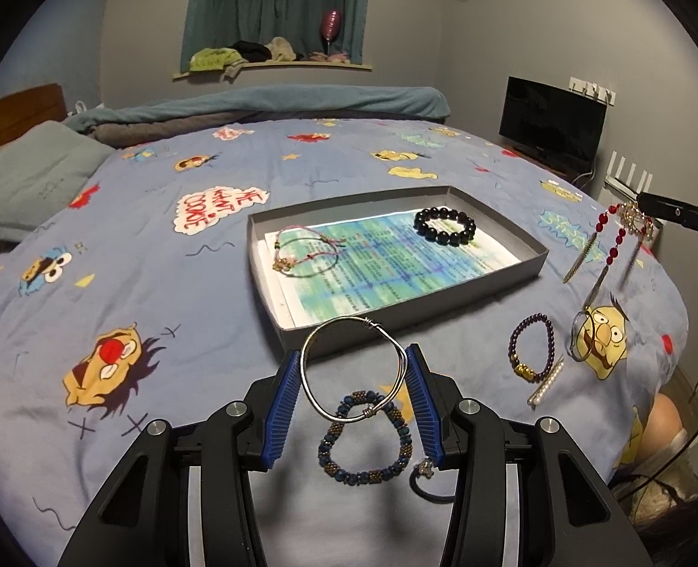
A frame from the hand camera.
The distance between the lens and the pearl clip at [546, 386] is 17.6 centimetres.
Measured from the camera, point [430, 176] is 50.6 centimetres away.
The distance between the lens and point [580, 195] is 58.6 centimetres.
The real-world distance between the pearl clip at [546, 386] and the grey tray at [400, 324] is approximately 13.6 centimetres.
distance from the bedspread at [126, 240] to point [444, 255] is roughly 42.0 centimetres
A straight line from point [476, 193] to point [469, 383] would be 39.7 centimetres long.
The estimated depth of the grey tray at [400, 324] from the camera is 20.8 centimetres.
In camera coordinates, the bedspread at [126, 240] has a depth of 29.9 centimetres.
